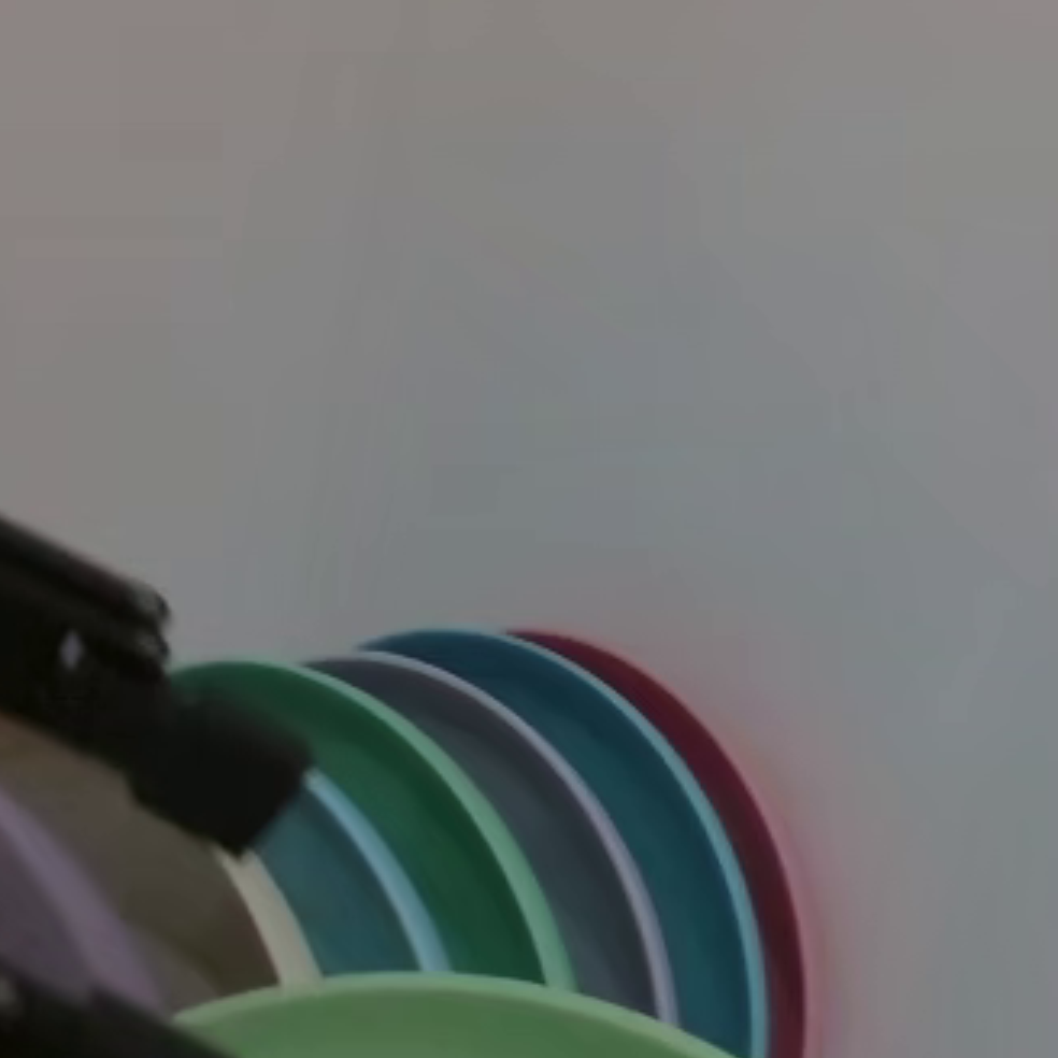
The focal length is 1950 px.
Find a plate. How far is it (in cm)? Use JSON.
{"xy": [566, 837], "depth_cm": 45.2}
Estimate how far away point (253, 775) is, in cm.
27.8
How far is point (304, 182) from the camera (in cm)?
56.1
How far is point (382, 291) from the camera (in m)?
0.55
